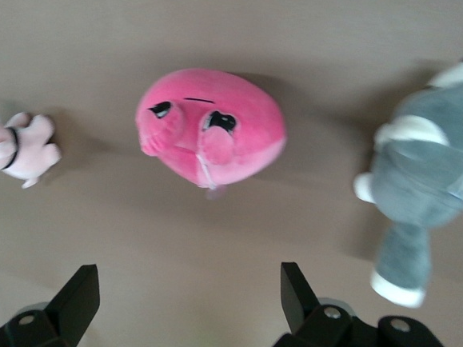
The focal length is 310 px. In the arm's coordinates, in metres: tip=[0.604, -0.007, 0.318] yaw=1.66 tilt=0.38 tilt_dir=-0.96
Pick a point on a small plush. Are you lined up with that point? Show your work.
Small plush: pixel (413, 183)
Spot straight below the gripper: (259, 157)
Gap right in the image ≈ 0.158 m
Gap up in the image ≈ -0.018 m
Image right, in the arm's axes = (cos(yaw), sin(yaw)) = (cos(1.66), sin(1.66)) = (-0.089, 0.996)
Image up, in the arm's axes = (-sin(yaw), cos(yaw)) = (-0.996, -0.089)
Move = gap right × image right + gap up × image up = 0.158 × (-0.089, 0.996) + (-0.018) × (-0.996, -0.089) = (0.004, 0.159) m
Target = tip + move = (0.604, -0.007) + (0.004, 0.159) = (0.608, 0.152) m
Distance to move = √(0.004² + 0.159²) = 0.159 m
Lined up (within 0.02 m)? 0.159 ≥ 0.02, so no
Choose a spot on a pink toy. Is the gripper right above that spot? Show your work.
Pink toy: pixel (209, 123)
Spot straight below the gripper: (259, 157)
Gap right in the image ≈ -0.035 m
Gap up in the image ≈ 0.050 m
Image right, in the arm's axes = (cos(yaw), sin(yaw)) = (cos(1.66), sin(1.66)) = (-0.089, 0.996)
Image up, in the arm's axes = (-sin(yaw), cos(yaw)) = (-0.996, -0.089)
Move = gap right × image right + gap up × image up = -0.035 × (-0.089, 0.996) + 0.050 × (-0.996, -0.089) = (-0.047, -0.039) m
Target = tip + move = (0.604, -0.007) + (-0.047, -0.039) = (0.557, -0.046) m
Distance to move = √((-0.047)² + (-0.039)²) = 0.061 m
Lined up (within 0.02 m)? 0.061 ≥ 0.02, so no
